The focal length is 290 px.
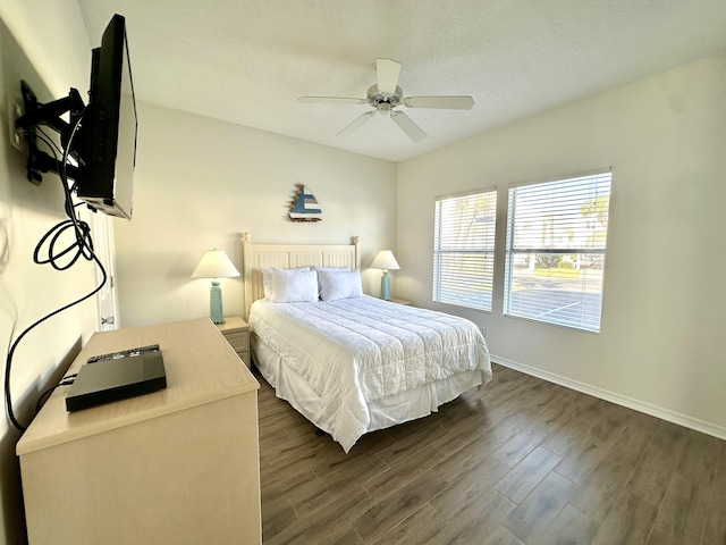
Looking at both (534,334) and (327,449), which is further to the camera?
(534,334)

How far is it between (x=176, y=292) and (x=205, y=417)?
2.66 m

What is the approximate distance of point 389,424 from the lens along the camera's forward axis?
2.02 metres

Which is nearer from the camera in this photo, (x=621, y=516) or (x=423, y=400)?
(x=621, y=516)

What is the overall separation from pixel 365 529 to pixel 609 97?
12.0 ft

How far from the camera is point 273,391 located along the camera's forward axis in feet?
9.09

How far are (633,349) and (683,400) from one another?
441 mm

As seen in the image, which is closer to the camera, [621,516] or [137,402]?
[137,402]

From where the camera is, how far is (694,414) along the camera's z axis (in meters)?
2.21

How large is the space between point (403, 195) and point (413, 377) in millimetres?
3188

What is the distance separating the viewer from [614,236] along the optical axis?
2551 millimetres

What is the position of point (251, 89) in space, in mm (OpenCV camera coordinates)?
(-961, -1576, 2514)

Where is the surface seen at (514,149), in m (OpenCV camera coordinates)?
(1.65, -1.34, 3.18)

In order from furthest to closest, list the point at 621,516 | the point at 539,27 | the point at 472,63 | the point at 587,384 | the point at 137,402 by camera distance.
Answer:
the point at 587,384
the point at 472,63
the point at 539,27
the point at 621,516
the point at 137,402

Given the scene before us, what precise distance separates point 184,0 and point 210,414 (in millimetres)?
2168

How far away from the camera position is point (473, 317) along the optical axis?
145 inches

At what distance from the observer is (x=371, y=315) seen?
2791 millimetres

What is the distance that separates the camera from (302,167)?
3.71m

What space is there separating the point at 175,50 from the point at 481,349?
3.23 meters

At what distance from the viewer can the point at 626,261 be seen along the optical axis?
8.20 ft

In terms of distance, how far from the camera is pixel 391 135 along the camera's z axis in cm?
351

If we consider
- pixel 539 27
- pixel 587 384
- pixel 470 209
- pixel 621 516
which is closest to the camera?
pixel 621 516

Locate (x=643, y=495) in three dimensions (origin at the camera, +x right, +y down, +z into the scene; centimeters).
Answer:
(155, 123, 161)
